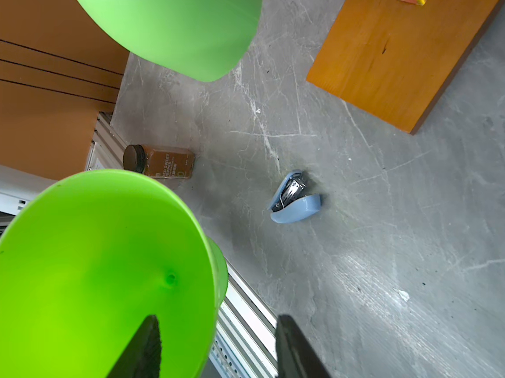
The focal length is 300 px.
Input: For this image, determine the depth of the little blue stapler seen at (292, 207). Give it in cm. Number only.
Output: 32.8
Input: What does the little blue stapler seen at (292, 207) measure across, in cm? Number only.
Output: 4.8
